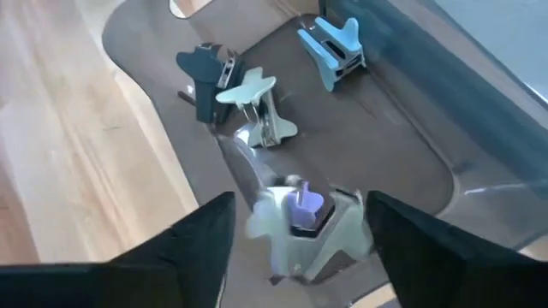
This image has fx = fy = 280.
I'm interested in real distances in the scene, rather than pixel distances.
- est. distance pixel (x=232, y=155) to pixel (x=156, y=44): 9 centimeters
- estimated depth of pixel (x=229, y=17): 24 centimeters
- which nearer pixel (x=156, y=44) vs pixel (x=209, y=248): pixel (x=209, y=248)
- sensor-to-pixel (x=232, y=155) distance: 21 centimeters
- pixel (x=167, y=161) to pixel (x=209, y=248) straight line: 16 centimeters
- farther one between pixel (x=167, y=161) and pixel (x=43, y=97): pixel (x=43, y=97)
- true distance pixel (x=443, y=265) to pixel (x=43, y=97): 36 centimeters
